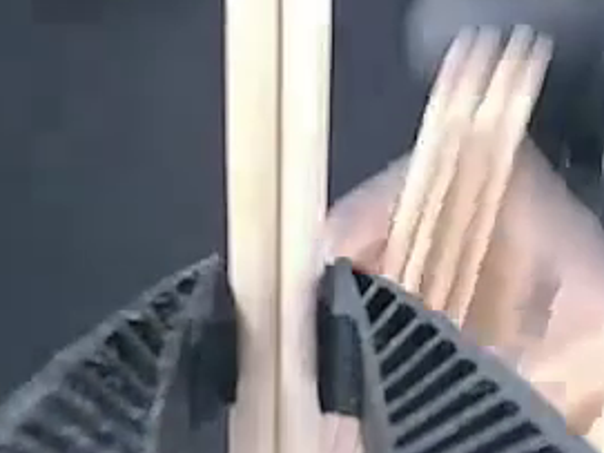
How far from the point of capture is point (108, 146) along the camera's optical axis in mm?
449

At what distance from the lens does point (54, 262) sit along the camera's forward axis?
40.5 cm

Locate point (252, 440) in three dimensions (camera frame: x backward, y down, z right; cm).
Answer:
(-13.8, 2.8, -0.6)

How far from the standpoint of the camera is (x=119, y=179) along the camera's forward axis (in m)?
0.439

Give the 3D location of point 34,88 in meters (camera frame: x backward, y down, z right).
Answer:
(-0.459, -0.063, -0.121)

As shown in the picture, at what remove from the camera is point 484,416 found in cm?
10.1

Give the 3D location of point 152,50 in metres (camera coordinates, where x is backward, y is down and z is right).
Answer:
(-0.493, -0.086, -0.073)

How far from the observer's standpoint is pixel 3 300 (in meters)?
0.388

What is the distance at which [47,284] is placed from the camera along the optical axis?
0.397 m

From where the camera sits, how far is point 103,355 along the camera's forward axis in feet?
0.353

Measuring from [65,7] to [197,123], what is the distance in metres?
0.094

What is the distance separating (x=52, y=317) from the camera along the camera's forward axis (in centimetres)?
38.9

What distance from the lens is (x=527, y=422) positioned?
0.099 m
